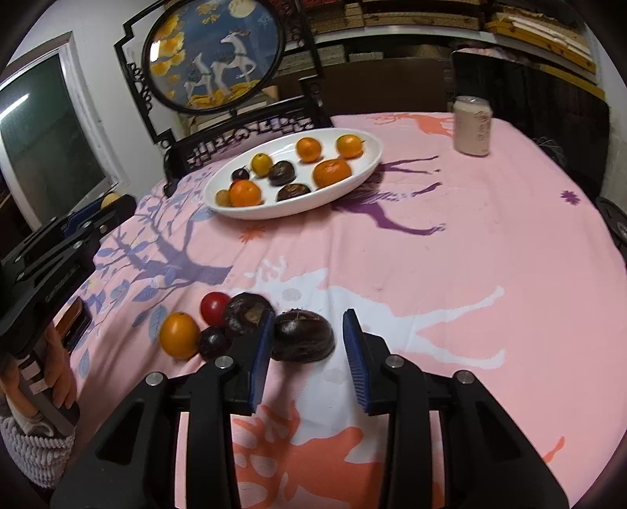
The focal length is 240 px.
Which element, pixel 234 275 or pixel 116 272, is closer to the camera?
pixel 234 275

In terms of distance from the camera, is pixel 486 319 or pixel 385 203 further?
pixel 385 203

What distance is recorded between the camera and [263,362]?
0.291ft

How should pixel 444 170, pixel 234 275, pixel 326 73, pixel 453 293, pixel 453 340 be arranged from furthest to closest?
pixel 326 73 > pixel 444 170 > pixel 234 275 > pixel 453 293 > pixel 453 340

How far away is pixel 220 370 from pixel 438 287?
0.157m

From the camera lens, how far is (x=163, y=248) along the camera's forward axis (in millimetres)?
293

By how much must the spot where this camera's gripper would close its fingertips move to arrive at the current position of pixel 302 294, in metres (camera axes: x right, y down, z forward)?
(-0.007, -0.006, 0.061)

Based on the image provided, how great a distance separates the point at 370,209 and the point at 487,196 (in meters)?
0.144

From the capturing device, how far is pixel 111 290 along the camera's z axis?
0.864 feet

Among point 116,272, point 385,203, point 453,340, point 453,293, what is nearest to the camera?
point 453,340

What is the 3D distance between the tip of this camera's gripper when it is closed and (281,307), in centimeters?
6.1

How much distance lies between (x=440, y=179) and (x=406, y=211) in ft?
0.273

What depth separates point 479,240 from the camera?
7.06 inches

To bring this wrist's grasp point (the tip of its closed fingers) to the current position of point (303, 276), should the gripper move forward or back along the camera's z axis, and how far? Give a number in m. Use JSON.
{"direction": "forward", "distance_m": 0.073}

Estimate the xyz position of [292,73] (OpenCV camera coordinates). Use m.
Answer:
(-0.090, -0.909, 0.945)

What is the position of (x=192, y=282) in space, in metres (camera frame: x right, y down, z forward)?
(-0.123, 0.028, 0.230)

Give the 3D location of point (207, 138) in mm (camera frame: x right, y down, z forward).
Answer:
(-225, -258, 452)

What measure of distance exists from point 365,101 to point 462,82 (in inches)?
18.56

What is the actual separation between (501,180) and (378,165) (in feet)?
0.574

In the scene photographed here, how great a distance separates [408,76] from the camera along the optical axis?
773 mm

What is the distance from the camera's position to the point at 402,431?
1.86 inches

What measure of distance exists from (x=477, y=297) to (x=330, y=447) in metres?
0.142

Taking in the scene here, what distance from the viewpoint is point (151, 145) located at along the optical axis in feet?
3.595

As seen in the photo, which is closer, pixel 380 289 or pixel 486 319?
pixel 486 319

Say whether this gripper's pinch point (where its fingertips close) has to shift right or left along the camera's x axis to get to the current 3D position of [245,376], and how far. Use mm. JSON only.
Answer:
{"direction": "left", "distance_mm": 23}

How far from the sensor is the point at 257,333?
3.83 inches

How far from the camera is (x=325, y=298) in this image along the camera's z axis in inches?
7.17
